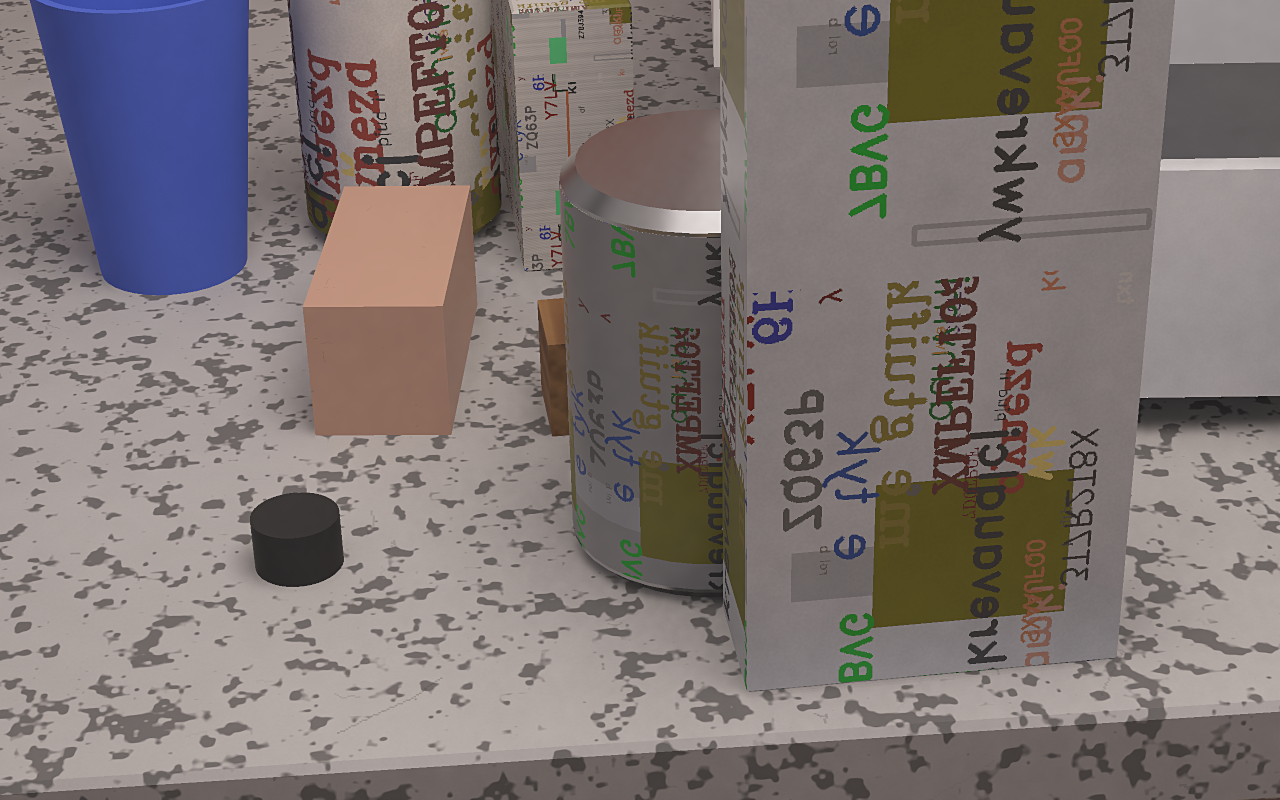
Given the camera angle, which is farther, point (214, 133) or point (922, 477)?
point (214, 133)

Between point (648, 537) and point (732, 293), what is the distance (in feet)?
0.283

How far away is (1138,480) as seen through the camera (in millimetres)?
672

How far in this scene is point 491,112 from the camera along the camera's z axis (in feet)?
2.660

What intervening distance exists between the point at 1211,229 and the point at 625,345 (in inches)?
7.08

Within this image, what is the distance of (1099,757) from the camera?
1.903 ft

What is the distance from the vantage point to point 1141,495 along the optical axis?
0.664m

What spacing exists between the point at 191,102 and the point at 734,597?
0.273 meters

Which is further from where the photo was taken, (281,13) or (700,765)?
(281,13)

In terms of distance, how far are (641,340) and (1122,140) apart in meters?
0.130

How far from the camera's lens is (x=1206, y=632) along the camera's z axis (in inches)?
23.80

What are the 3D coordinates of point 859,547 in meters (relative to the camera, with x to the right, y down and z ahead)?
(0.052, 0.035, 0.569)

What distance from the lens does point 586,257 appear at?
590 mm

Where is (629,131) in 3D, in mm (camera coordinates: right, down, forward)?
(-3, -69, 617)

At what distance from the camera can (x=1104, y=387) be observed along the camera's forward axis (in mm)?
557

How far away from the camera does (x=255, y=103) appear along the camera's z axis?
94.3 cm
